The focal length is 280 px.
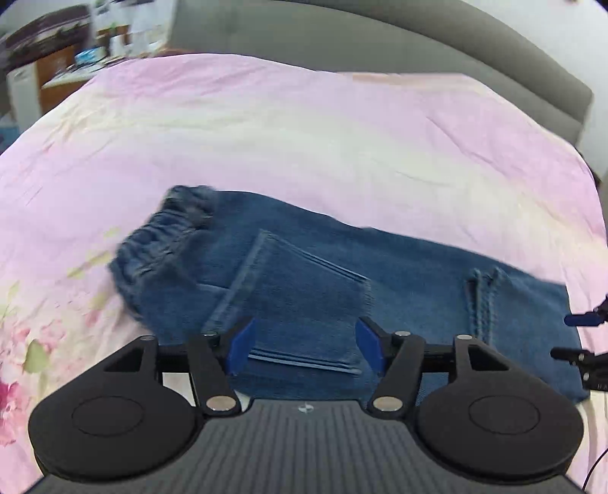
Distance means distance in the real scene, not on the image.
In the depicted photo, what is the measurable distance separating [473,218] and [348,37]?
76.5 centimetres

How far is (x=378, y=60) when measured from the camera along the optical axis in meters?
0.766

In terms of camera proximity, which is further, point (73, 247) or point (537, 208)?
point (537, 208)

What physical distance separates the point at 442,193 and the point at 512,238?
14.3 centimetres

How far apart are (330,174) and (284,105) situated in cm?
19.4

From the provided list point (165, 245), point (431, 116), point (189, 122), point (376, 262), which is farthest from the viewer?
point (431, 116)

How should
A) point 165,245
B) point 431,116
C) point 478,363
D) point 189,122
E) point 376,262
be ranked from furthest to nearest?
point 431,116, point 189,122, point 376,262, point 165,245, point 478,363

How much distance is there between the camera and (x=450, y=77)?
0.681m

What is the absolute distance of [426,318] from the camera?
0.817 feet

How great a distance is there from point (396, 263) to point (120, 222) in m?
0.287

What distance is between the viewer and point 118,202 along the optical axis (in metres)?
0.258

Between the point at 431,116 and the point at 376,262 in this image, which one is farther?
the point at 431,116

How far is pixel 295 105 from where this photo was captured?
453mm

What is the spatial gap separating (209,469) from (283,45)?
41.22 inches

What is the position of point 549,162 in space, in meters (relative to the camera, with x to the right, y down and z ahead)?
(0.653, -0.251, 0.552)

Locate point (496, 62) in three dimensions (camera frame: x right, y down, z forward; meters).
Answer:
(0.672, -0.698, 0.696)

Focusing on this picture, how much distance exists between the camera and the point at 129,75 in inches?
18.60

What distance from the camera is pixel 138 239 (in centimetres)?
20.2

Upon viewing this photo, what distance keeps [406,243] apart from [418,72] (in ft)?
2.601

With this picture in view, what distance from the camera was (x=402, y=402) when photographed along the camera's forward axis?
0.062 m

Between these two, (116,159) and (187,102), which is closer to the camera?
(116,159)

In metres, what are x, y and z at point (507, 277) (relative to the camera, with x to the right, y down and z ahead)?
(0.247, 0.031, 0.299)

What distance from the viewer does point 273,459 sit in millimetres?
45
